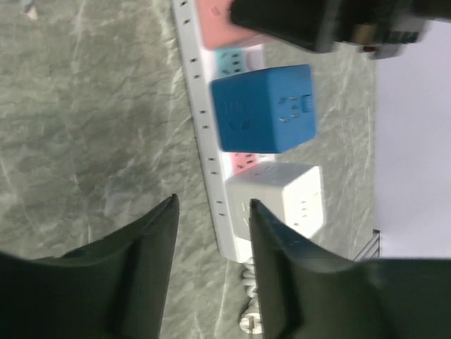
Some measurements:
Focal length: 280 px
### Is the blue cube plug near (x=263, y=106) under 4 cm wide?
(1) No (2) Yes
(1)

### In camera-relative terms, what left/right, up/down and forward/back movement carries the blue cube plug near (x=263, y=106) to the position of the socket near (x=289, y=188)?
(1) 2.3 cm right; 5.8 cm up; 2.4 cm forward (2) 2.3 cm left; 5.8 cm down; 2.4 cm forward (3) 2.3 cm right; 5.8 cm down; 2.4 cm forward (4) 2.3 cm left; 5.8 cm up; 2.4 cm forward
(3)

